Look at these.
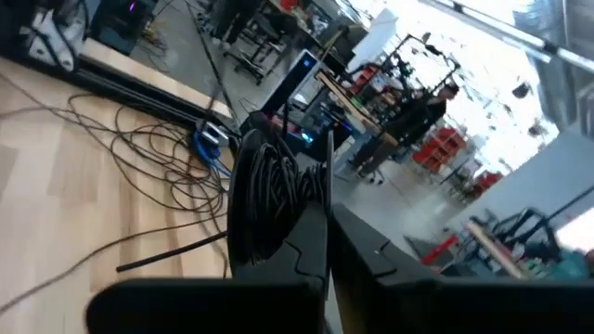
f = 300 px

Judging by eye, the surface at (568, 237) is 10ft from the camera.
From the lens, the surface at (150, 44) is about 10ft away.
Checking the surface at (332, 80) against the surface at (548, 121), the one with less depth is the surface at (332, 80).
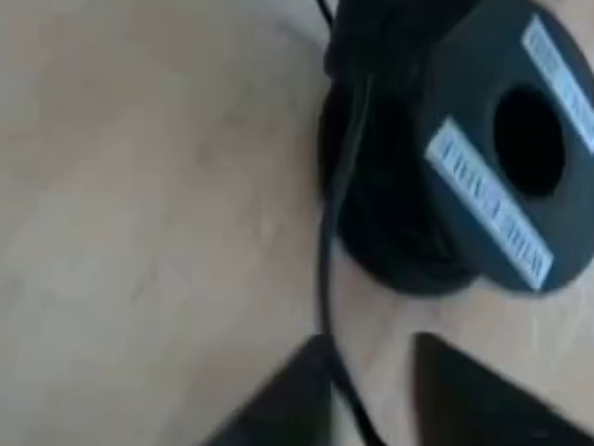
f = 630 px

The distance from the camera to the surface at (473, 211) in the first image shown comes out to 16ft.
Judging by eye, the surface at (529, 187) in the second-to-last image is 15ft from the camera.
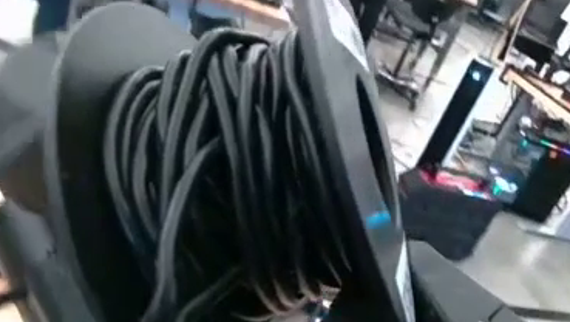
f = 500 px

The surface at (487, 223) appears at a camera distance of 8ft.
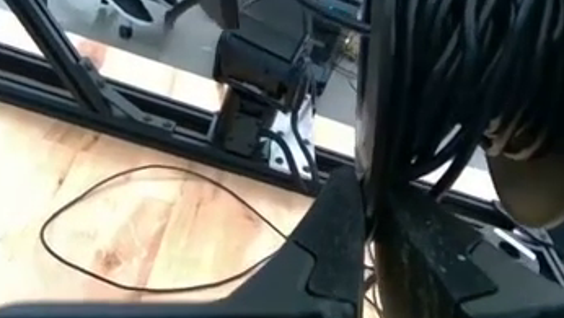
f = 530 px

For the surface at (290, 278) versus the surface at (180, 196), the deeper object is the surface at (180, 196).
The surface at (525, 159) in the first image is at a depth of 15ft.
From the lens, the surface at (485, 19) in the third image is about 15ft away.
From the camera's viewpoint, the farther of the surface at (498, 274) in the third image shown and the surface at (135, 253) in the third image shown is the surface at (498, 274) in the third image shown.
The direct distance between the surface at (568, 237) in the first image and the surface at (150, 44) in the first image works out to 15ft.
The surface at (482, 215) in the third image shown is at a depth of 8ft.
